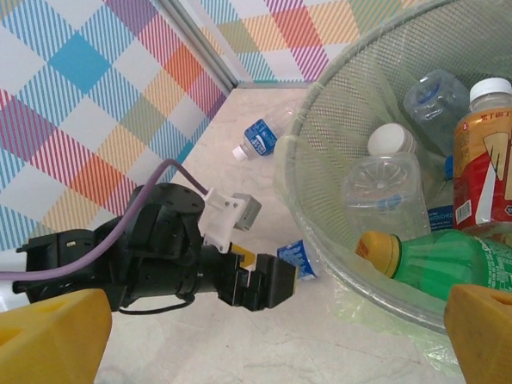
Would cropping away the right half of the photo leave the orange-labelled bottle at column 502, row 177 in it?
Answer: no
If you covered the right half of this photo with your hand, would most of the green bottle at column 465, row 269 still be visible?
Answer: no
If you read the image row by row starting at the top edge, which of the orange-labelled bottle at column 502, row 177 or the green bottle at column 465, row 269 comes up first?
Answer: the orange-labelled bottle
